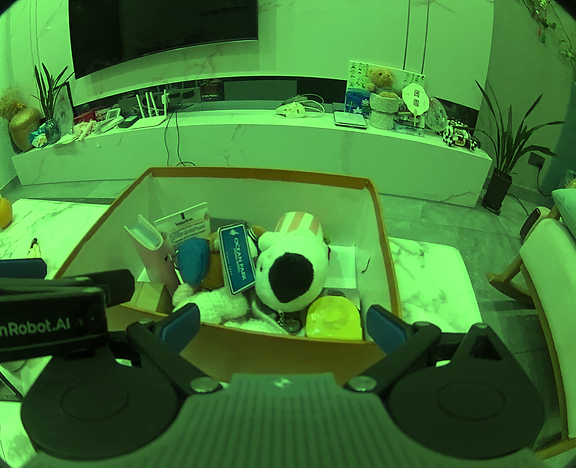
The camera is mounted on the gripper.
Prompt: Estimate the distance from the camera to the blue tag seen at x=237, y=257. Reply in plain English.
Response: From the look of it, the blue tag seen at x=237, y=257 is 23.7 centimeters from the camera.

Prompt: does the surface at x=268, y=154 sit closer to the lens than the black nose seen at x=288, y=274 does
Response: No

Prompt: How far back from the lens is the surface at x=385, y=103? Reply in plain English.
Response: The z-distance from the camera to the surface at x=385, y=103 is 103.1 centimeters.

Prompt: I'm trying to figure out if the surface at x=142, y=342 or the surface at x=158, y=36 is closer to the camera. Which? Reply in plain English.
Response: For the surface at x=142, y=342 versus the surface at x=158, y=36, closer to the camera is the surface at x=142, y=342.

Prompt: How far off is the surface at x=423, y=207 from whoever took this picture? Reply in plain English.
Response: Relative to the camera, the surface at x=423, y=207 sits at a depth of 118.6 centimeters.

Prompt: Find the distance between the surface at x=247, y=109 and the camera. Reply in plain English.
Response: The camera is separated from the surface at x=247, y=109 by 126.9 centimeters.

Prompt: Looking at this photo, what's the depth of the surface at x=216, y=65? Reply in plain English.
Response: The distance between the lens and the surface at x=216, y=65 is 113.8 centimeters.

